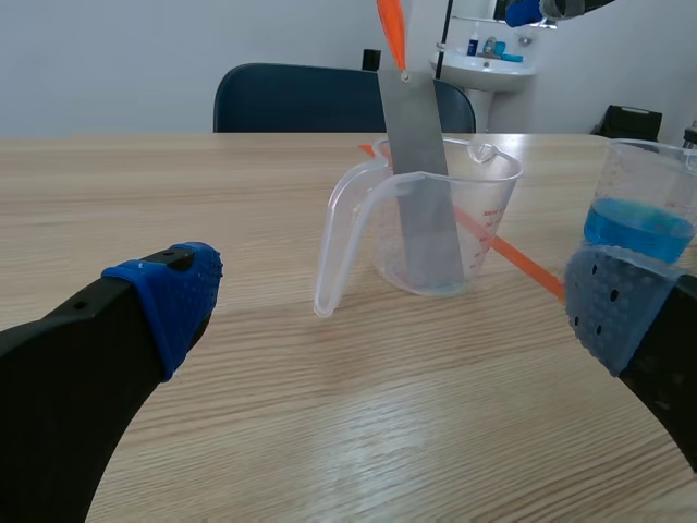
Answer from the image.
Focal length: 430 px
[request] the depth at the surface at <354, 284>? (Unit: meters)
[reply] ~0.290 m.
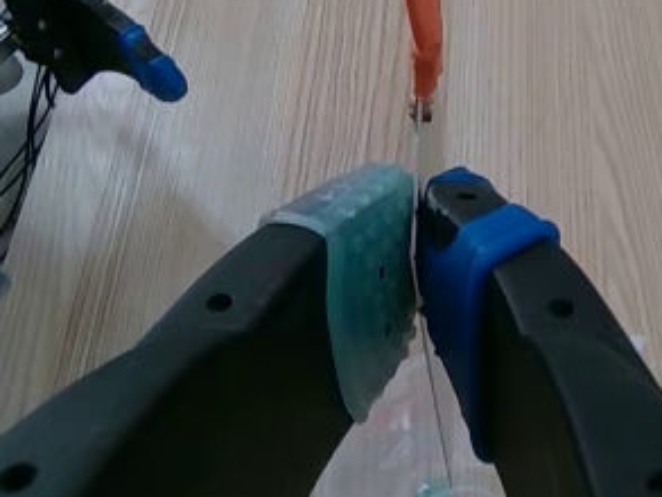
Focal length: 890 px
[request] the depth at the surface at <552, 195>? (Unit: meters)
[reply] ~0.430 m.
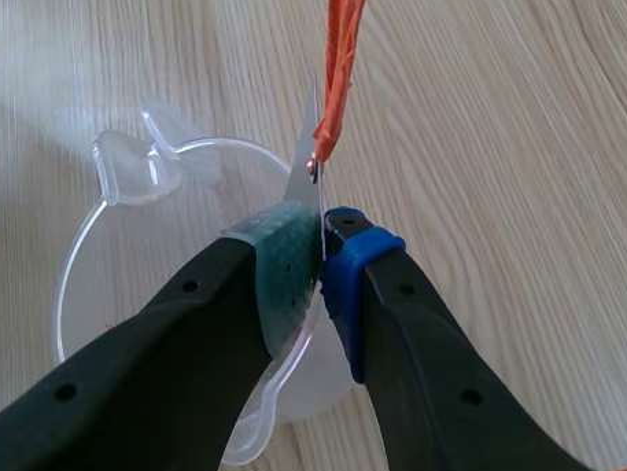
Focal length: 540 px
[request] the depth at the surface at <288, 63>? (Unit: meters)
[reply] ~0.292 m.
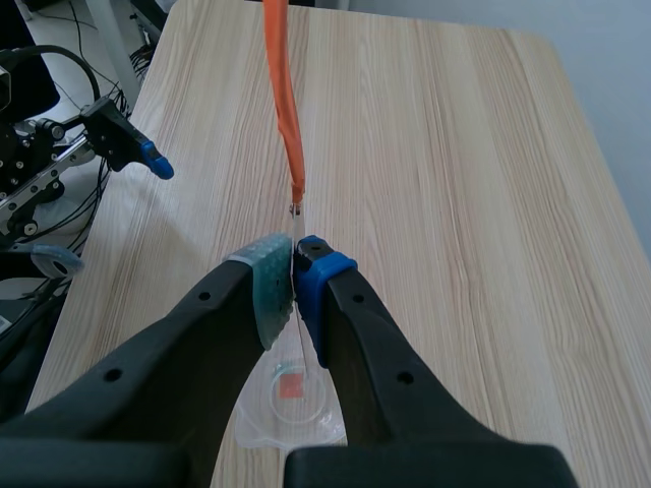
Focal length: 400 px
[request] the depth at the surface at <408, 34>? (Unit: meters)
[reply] ~0.617 m.
